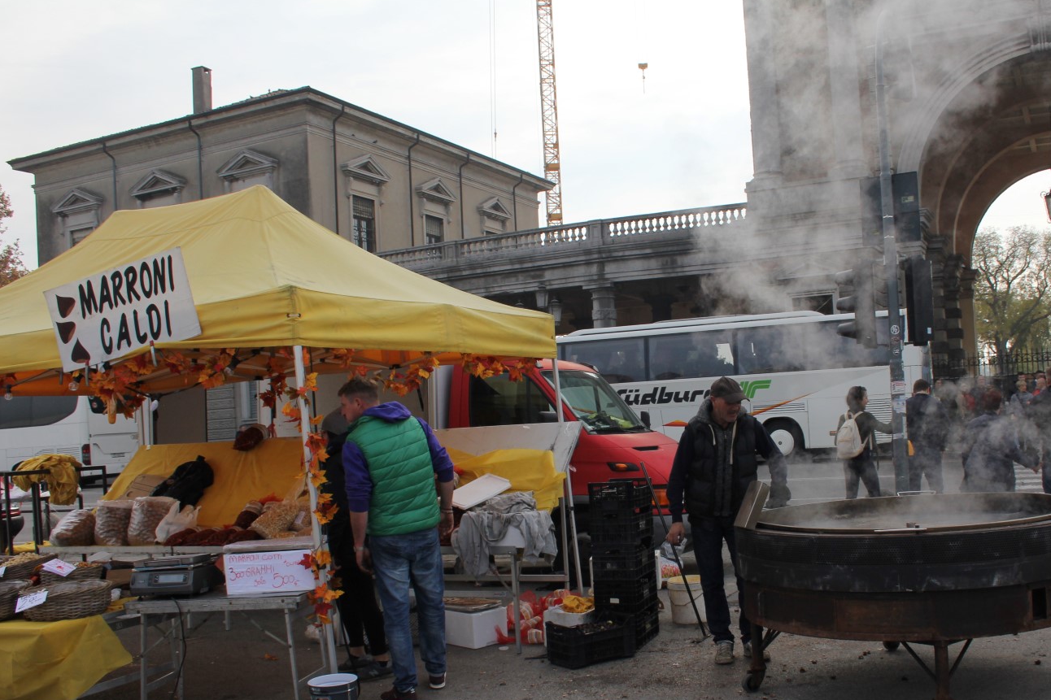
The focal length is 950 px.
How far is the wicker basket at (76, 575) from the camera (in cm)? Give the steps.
Opposite edges: (38, 575), (106, 569)
True size ~ 41.0 cm
Size in pixels = sqrt((106 - 38)**2 + (575 - 569)**2) = 68 px
Distance from the camera = focal length * true size / size in pixels = 950 * 41.0 / 68 = 572.8 cm
